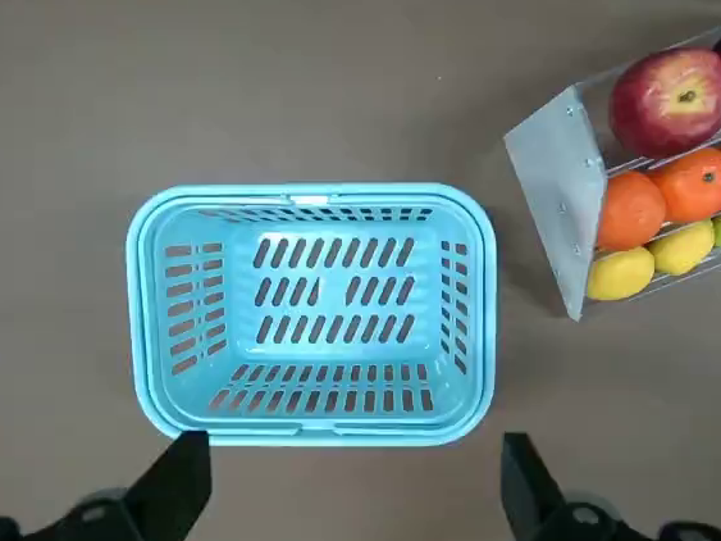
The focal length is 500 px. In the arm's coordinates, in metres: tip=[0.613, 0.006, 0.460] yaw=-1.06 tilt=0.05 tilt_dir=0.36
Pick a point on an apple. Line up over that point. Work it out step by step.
Apple: at (671, 99)
Going straight down, the gripper lands at: (382, 291)
Gap right in the picture ≈ 0.205 m
Gap up in the picture ≈ 0.159 m
Picture right, in the arm's axes = (cos(yaw), sin(yaw)) = (cos(-1.06), sin(-1.06)) = (0.489, -0.872)
Picture up, in the arm's axes = (-sin(yaw), cos(yaw)) = (0.872, 0.489)
Move = gap right · picture right + gap up · picture up = 0.205 · (0.489, -0.872) + 0.159 · (0.872, 0.489) = (0.239, -0.101) m
Target = tip + move = (0.613, 0.006) + (0.239, -0.101) = (0.852, -0.095) m
Distance to move = √(0.239² + (-0.101)²) = 0.259 m
Lined up before moving (within 0.02 m)? 0.259 ≥ 0.02, so no
